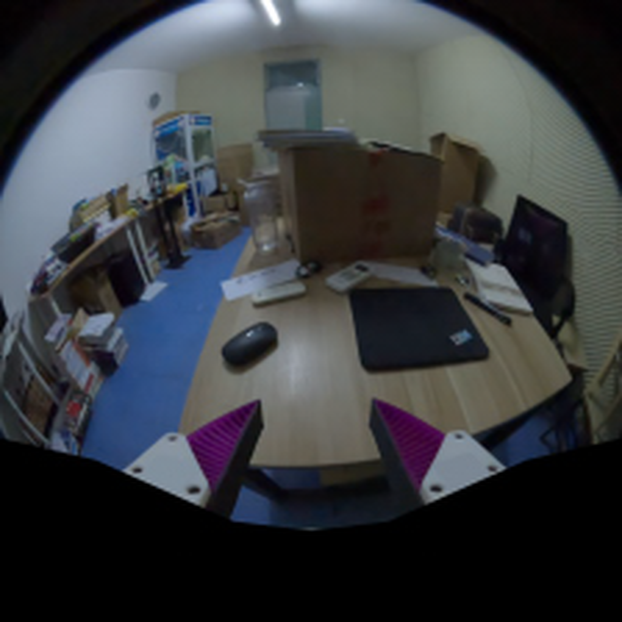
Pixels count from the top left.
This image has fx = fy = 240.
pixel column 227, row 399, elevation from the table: 0 mm.
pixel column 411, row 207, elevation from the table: 152 mm.
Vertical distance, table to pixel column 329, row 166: 254 mm.
